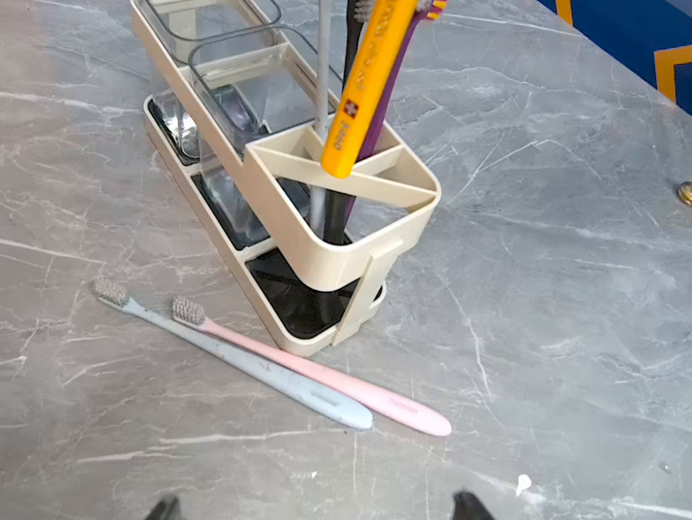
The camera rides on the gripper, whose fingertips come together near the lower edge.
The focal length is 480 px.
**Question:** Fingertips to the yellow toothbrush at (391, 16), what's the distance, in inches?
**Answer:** 6 inches

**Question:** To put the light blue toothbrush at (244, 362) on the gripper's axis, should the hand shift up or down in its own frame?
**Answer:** down

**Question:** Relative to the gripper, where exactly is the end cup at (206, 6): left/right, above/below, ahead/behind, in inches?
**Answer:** left 3 inches, up 3 inches, forward 12 inches

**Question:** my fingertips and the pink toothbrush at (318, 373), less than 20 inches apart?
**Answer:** yes

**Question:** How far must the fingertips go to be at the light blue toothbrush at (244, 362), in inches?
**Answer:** 8 inches

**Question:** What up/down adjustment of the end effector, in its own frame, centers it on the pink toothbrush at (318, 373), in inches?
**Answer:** down 4 inches

